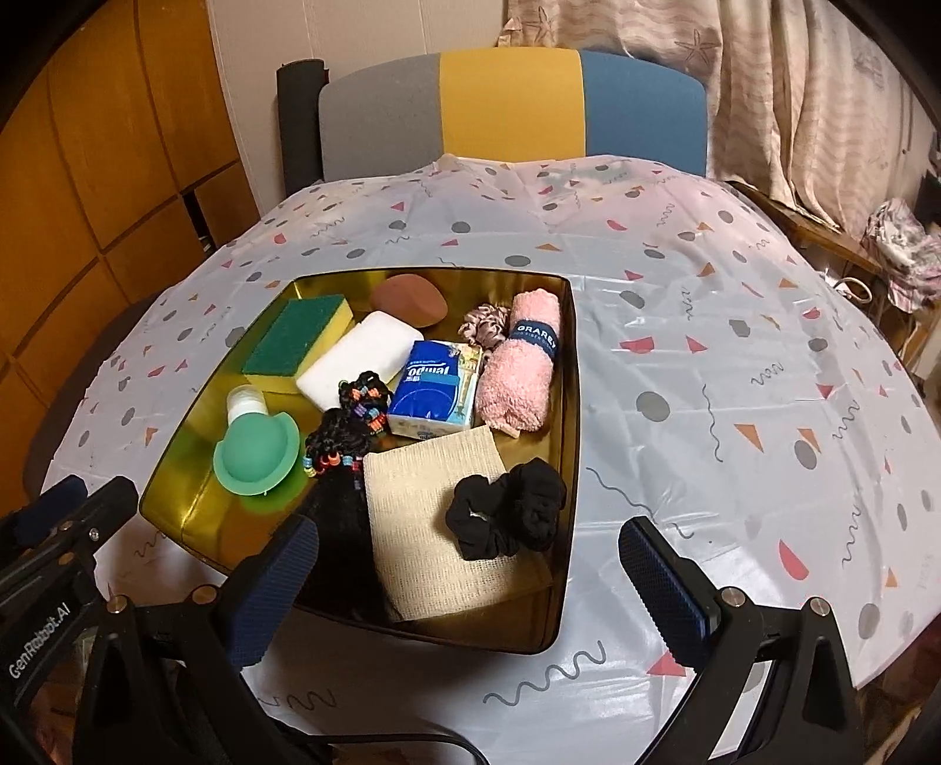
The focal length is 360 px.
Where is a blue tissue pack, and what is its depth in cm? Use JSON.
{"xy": [435, 392], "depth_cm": 23.5}
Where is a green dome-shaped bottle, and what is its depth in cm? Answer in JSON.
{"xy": [256, 451], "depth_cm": 22.3}
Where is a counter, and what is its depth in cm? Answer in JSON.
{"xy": [736, 352], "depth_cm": 29.7}
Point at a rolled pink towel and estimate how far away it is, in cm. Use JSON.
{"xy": [520, 368], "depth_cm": 22.9}
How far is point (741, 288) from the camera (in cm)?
36.4
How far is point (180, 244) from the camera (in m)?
0.813
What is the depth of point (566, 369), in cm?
24.7
